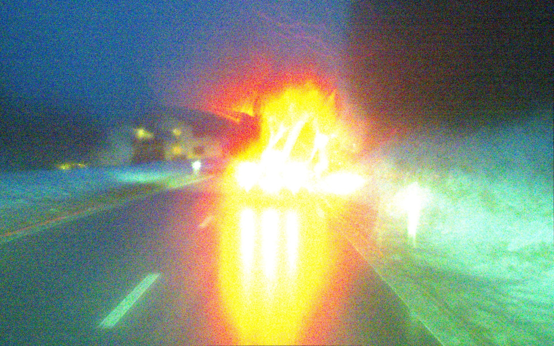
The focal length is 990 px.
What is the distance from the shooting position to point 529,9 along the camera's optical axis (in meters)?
23.0

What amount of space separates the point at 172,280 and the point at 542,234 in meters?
5.09

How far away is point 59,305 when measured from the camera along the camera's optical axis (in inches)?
378

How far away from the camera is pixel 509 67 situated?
23.3 m

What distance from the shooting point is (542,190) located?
1587 centimetres

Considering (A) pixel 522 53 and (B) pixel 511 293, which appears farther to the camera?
(A) pixel 522 53

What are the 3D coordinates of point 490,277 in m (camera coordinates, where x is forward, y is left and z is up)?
(13.13, -2.87, -1.42)

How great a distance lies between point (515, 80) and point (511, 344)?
15880 mm

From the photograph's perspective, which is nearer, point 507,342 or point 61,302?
point 507,342

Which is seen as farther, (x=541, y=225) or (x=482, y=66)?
(x=482, y=66)

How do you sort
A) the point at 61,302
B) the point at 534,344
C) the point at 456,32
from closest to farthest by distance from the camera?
the point at 534,344, the point at 61,302, the point at 456,32

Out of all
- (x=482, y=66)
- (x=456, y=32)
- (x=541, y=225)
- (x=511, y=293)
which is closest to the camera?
(x=511, y=293)

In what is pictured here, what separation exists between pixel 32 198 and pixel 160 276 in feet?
50.5

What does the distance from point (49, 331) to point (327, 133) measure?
57.1m

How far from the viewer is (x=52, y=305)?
979 centimetres

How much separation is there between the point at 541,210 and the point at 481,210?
349 cm

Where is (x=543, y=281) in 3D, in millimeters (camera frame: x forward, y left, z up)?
(11417, -3095, -1285)

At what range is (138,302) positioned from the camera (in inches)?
396

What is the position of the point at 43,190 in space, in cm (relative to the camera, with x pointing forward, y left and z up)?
(2970, 697, -62)

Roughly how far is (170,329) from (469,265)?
6.48 m

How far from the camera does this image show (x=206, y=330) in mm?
8448

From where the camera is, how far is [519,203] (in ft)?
52.1

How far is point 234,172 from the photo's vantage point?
96.8 ft
